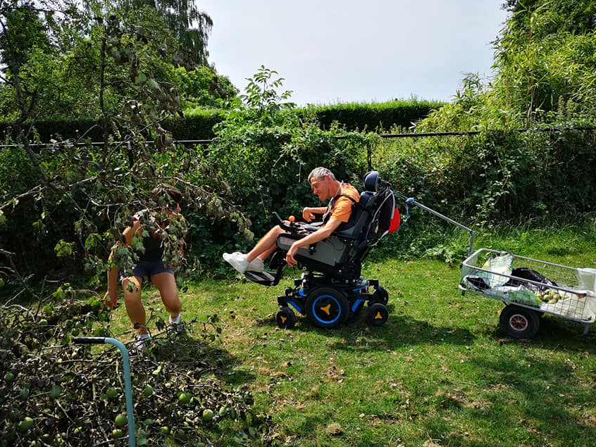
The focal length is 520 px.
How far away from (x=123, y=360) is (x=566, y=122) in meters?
7.95

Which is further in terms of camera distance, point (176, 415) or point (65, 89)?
point (65, 89)

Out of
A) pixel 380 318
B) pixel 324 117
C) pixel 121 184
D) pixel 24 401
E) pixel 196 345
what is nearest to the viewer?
pixel 24 401

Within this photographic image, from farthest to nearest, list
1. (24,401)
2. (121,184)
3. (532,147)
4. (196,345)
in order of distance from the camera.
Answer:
1. (532,147)
2. (196,345)
3. (121,184)
4. (24,401)

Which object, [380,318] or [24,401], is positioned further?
[380,318]

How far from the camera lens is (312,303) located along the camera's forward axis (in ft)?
16.5

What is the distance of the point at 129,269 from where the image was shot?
8.43ft

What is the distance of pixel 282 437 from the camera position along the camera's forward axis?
11.0 ft

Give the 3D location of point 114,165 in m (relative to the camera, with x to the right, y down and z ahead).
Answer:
(-2.45, -0.77, 7.06)

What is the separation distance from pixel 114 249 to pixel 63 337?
0.71m

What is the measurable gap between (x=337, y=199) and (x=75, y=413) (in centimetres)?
289

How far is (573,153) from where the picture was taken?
8.28 metres

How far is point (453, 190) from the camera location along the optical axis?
27.1 feet

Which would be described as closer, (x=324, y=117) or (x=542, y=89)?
(x=542, y=89)

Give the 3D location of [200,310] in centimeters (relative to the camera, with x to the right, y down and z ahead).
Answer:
(-109, 97, 589)

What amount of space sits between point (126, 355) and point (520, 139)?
7429 millimetres

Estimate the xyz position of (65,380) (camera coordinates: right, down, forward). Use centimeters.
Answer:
(-120, 81, 273)

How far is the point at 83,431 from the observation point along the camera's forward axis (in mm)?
2680

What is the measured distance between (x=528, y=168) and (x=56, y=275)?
708cm

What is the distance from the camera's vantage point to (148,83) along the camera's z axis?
242 centimetres

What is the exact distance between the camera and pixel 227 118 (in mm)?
8379

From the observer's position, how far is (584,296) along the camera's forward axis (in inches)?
167

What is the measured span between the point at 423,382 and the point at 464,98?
7027 mm
